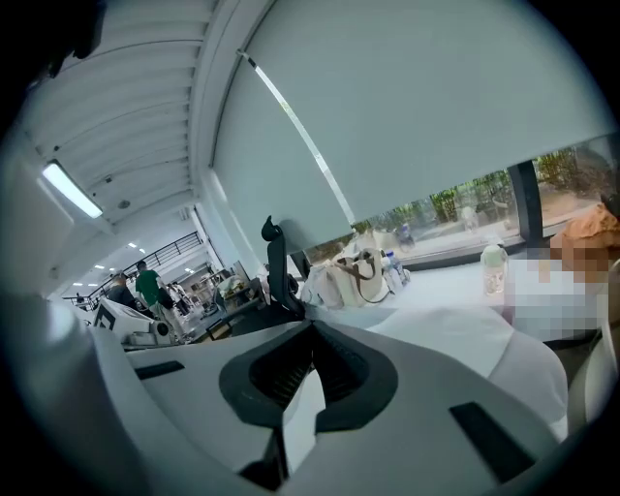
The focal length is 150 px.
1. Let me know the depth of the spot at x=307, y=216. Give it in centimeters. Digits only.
101.5
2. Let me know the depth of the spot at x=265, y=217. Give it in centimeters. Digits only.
142.1
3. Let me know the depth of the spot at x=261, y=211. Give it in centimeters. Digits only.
143.4
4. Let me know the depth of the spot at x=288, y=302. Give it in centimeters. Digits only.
98.8
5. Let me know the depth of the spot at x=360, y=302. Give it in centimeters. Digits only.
73.8
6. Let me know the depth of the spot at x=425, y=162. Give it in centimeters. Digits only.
42.9
